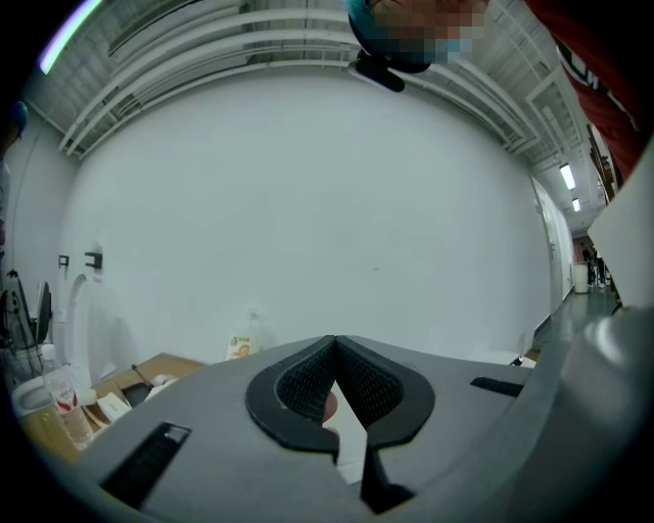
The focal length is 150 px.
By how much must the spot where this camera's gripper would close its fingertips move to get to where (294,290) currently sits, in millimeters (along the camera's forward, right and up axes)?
(435, -134, -55)

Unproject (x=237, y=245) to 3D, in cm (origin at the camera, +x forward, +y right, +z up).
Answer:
(54.3, -35.5, 5.8)

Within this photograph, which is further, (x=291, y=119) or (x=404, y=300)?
(x=291, y=119)

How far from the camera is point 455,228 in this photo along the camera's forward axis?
0.675m

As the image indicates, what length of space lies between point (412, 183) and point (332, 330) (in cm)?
77.9

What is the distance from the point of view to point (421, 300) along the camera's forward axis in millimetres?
594

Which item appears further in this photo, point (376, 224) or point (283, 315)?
point (376, 224)

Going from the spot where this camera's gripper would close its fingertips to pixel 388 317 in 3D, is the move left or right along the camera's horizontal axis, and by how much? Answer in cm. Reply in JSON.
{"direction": "right", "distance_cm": 22.6}

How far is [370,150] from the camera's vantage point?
679 mm

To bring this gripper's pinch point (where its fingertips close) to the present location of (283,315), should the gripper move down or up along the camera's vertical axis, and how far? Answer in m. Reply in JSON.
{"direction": "down", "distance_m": 0.144}

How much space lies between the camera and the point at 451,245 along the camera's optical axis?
65.6cm

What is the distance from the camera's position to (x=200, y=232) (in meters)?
0.530

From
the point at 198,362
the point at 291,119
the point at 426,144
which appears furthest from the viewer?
the point at 426,144

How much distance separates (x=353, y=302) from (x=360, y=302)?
0.028m

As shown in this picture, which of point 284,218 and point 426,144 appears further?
point 426,144

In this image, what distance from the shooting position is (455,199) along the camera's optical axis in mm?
708

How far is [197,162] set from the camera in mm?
569

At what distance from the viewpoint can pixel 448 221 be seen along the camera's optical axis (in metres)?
0.675

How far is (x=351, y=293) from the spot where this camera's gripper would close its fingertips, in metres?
0.467

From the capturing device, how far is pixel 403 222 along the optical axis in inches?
25.10

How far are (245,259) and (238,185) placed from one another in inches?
13.29

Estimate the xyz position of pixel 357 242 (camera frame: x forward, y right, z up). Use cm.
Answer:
(59.8, 10.9, 7.1)

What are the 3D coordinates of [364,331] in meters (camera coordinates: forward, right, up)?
(0.549, 0.132, -0.270)

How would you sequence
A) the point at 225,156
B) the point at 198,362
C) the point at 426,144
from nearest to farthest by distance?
1. the point at 198,362
2. the point at 225,156
3. the point at 426,144

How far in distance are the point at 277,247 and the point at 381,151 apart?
713 millimetres

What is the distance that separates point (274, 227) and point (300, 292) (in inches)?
10.61

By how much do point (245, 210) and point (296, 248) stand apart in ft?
0.880
